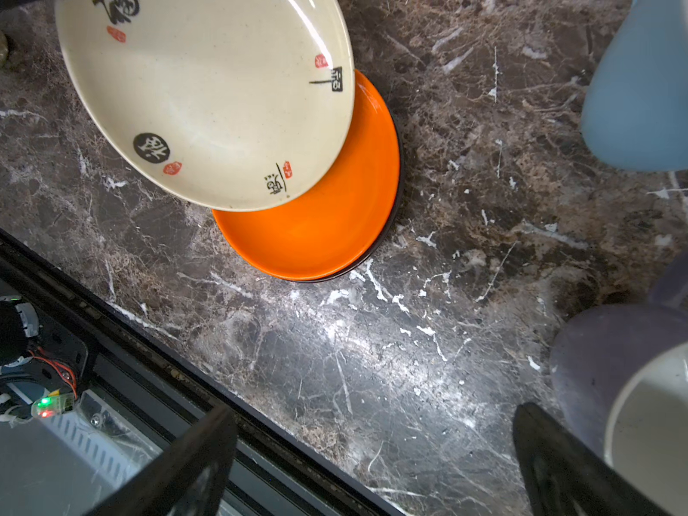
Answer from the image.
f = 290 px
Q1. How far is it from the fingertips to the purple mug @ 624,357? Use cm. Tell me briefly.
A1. Estimated at 10.7 centimetres.

